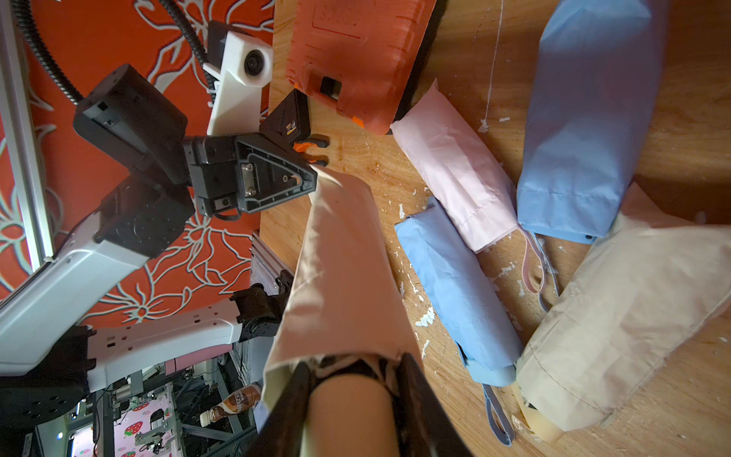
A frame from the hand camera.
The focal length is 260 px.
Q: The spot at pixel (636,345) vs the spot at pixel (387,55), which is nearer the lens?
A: the spot at pixel (636,345)
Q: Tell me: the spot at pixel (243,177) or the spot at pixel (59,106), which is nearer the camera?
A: the spot at pixel (243,177)
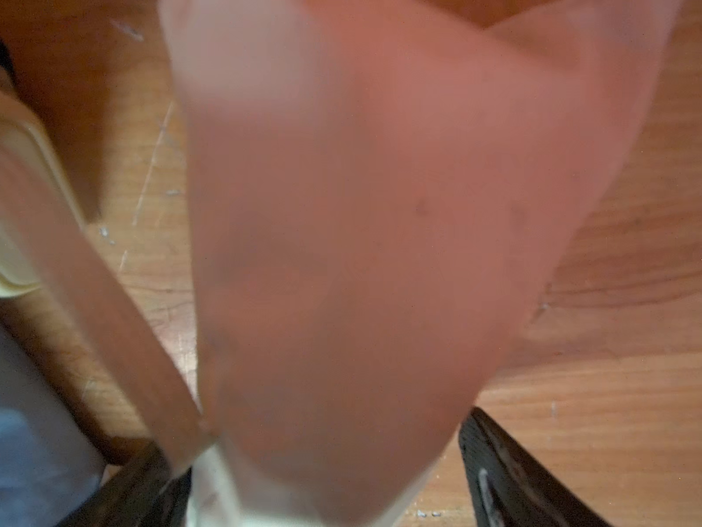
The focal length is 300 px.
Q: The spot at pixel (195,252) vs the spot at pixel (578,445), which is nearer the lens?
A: the spot at pixel (195,252)
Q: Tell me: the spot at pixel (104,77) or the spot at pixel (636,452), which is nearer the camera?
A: the spot at pixel (104,77)
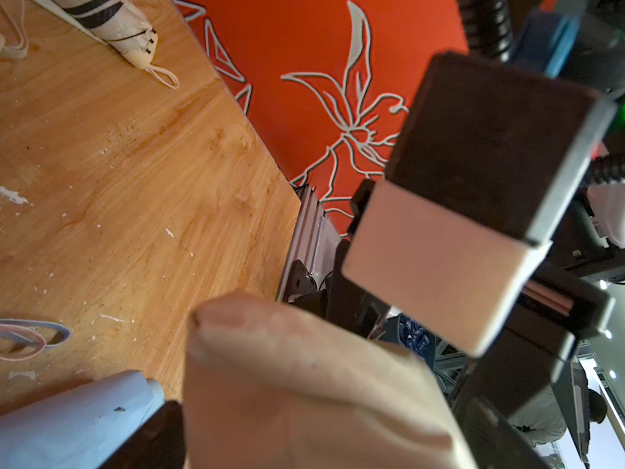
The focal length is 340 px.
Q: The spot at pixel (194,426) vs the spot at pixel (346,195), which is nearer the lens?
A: the spot at pixel (194,426)
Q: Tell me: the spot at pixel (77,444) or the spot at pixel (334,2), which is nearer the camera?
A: the spot at pixel (77,444)
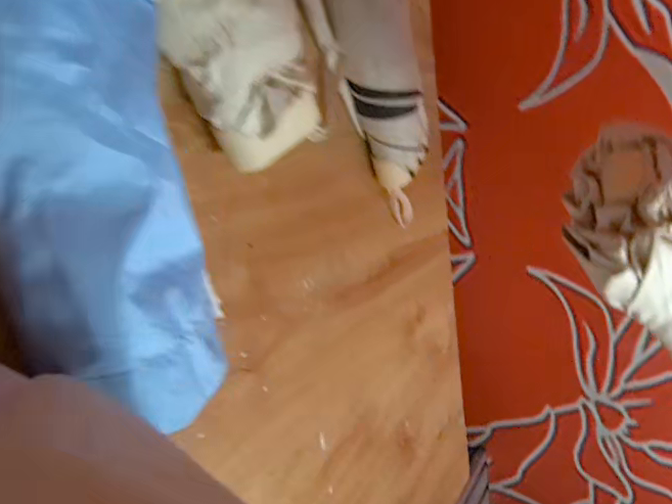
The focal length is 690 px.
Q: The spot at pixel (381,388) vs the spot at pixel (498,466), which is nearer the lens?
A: the spot at pixel (381,388)
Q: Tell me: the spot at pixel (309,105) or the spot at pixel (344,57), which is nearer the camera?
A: the spot at pixel (309,105)
